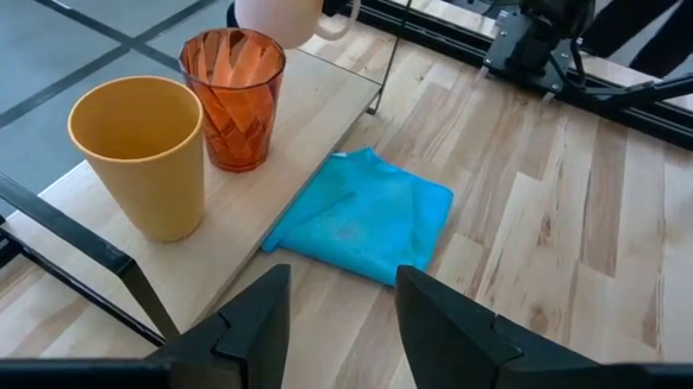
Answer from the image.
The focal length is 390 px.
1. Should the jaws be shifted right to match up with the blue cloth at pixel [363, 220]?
yep
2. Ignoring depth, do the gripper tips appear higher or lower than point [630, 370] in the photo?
higher
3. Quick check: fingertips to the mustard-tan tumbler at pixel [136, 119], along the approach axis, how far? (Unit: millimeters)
205 mm
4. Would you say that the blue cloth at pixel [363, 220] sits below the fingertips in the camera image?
nope
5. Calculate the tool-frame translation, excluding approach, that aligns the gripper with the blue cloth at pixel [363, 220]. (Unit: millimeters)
right: 41 mm and down: 89 mm
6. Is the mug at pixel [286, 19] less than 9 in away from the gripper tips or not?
nope
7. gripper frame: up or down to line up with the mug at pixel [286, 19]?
up
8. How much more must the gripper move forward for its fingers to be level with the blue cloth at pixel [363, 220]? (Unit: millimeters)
292 mm
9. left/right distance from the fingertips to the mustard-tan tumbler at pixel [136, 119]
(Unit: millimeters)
left: 148 mm
